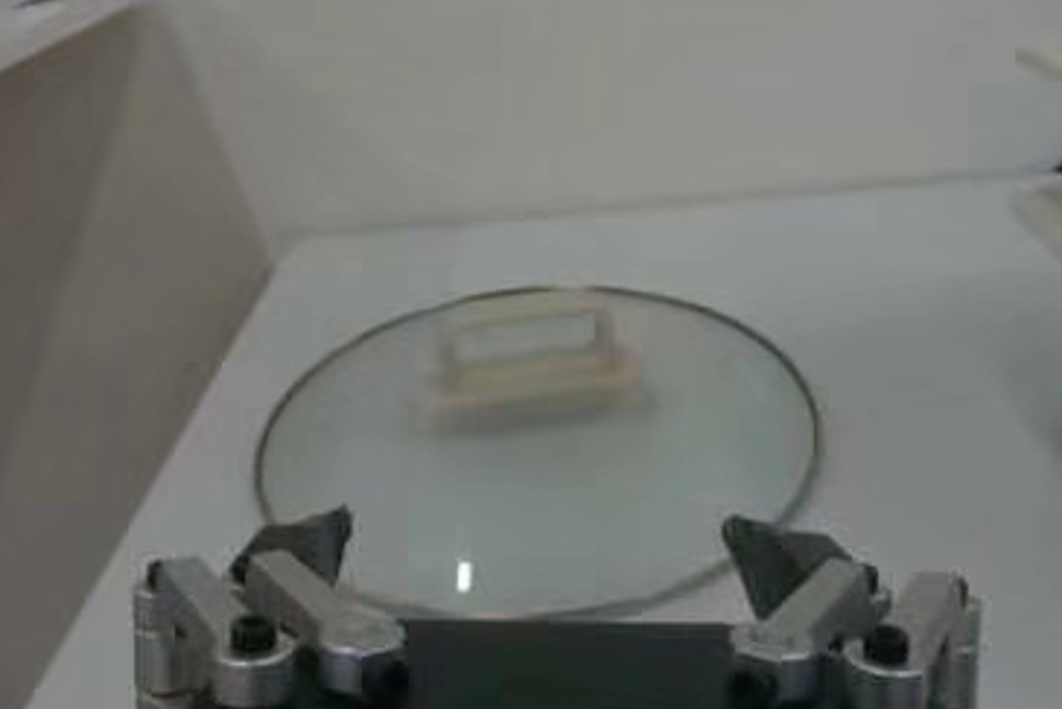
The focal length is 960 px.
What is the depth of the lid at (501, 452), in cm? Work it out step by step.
Real size ≈ 27.8 cm
Opposite edges: (255, 452), (818, 452)
Size in the image = 818 - 255 = 563 px
Distance = focal length * real size / size in the image = 960 * 27.8 / 563 = 47.4 cm
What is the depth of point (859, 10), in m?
0.659
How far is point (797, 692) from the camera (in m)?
0.150
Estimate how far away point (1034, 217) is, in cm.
34.8
